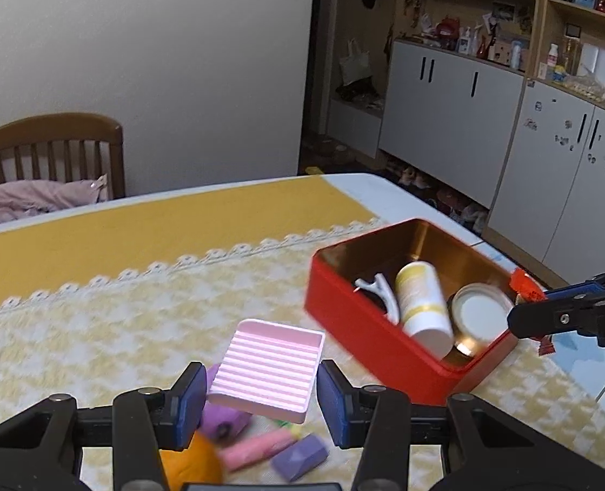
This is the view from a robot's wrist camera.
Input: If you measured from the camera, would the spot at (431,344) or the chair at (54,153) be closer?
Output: the spot at (431,344)
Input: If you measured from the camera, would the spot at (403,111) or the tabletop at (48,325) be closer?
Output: the tabletop at (48,325)
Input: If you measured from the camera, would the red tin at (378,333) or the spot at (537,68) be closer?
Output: the red tin at (378,333)
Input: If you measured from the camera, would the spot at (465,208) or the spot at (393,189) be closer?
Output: the spot at (393,189)
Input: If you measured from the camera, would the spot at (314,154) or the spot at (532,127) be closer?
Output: the spot at (532,127)
